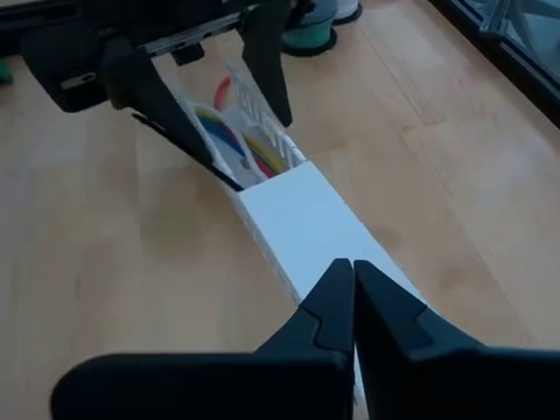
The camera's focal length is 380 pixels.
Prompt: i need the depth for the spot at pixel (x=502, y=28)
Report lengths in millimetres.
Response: About 355 mm.

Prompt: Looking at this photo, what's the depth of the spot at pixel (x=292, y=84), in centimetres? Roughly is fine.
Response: About 37 cm.

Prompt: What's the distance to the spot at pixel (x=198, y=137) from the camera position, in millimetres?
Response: About 248 mm.

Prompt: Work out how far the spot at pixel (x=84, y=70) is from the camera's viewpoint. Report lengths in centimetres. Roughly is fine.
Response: About 23 cm.

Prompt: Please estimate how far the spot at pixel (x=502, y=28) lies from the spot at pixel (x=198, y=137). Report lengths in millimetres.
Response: About 319 mm.

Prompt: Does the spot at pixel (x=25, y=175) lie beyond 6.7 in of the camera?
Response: Yes.

